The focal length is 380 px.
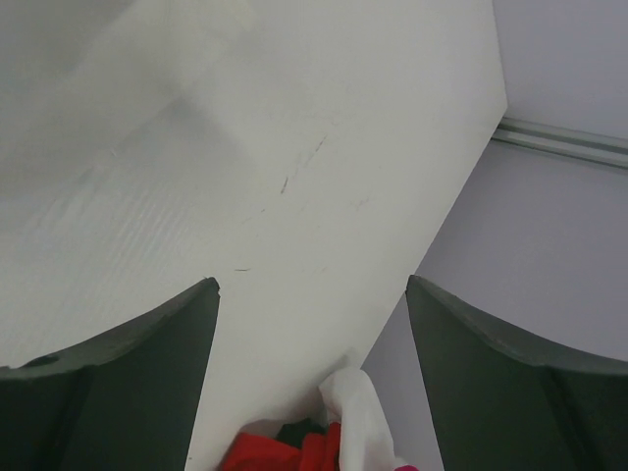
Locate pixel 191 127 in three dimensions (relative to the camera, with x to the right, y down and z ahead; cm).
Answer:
(-6.8, -6.2, 20.9)

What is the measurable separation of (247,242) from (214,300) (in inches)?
5.07

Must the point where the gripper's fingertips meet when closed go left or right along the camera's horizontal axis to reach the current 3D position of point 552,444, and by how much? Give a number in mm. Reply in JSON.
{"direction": "right", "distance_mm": 41}

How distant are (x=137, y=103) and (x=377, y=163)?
0.717 ft

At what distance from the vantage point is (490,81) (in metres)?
0.456

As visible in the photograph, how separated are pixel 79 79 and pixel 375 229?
11.27 inches

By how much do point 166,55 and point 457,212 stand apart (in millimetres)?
480

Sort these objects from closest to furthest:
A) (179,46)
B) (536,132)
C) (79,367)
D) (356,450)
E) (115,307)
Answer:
(79,367) → (179,46) → (115,307) → (356,450) → (536,132)

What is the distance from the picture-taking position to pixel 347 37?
0.875 feet

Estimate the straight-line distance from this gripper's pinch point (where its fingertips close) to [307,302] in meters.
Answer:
0.210

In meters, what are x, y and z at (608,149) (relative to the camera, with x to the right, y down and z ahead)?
(0.374, -0.116, 0.482)

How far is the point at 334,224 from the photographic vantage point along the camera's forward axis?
33.8cm

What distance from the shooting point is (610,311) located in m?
0.440

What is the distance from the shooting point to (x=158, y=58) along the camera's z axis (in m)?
0.184

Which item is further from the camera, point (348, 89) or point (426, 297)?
point (348, 89)

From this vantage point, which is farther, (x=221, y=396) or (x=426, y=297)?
(x=221, y=396)

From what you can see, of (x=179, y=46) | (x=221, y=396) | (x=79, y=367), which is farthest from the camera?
(x=221, y=396)

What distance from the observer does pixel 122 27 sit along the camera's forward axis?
16.8cm

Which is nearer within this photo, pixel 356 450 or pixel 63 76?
pixel 63 76

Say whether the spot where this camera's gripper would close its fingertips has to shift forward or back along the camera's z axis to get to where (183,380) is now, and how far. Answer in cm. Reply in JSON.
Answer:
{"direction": "back", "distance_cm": 4.0}

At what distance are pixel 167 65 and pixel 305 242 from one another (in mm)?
171

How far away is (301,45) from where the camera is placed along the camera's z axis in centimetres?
24.2

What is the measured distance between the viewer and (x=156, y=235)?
21.9 cm

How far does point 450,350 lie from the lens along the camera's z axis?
0.103 meters

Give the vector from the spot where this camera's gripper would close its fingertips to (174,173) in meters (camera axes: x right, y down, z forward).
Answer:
(-0.077, -0.055, 0.063)

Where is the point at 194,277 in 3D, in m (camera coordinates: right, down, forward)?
(-0.079, 0.024, 0.250)

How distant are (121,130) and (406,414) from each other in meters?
0.484
